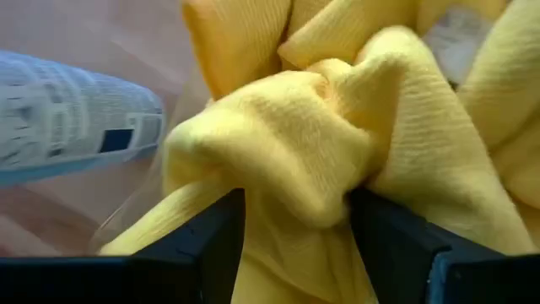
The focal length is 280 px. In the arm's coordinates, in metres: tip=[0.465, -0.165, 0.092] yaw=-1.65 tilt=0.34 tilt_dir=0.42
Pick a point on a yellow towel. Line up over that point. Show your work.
Yellow towel: pixel (297, 190)
Going straight down, the gripper lands at: (301, 199)
Error right in the picture ≈ -0.001 m
Error up in the picture ≈ 0.008 m
Picture right, in the arm's axes = (cos(yaw), sin(yaw)) = (cos(-1.65), sin(-1.65)) = (-0.079, -0.997)
Picture up, in the arm's axes = (-sin(yaw), cos(yaw)) = (0.997, -0.079)
Move = error right * picture right + error up * picture up = -0.001 * (-0.079, -0.997) + 0.008 * (0.997, -0.079) = (0.008, 0.000) m
Target = tip + move = (0.465, -0.165) + (0.008, 0.000) = (0.473, -0.165) m
Distance to move = sqrt(0.008^2 + 0.000^2) = 0.008 m
Lined up before the move (within 0.02 m)? 0.008 < 0.02, so yes
